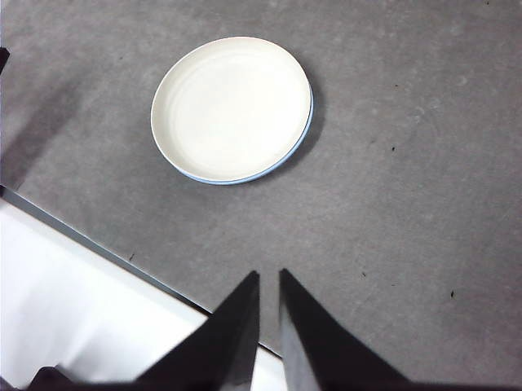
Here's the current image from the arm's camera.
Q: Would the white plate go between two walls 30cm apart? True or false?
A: true
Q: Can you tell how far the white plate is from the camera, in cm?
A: 47.6
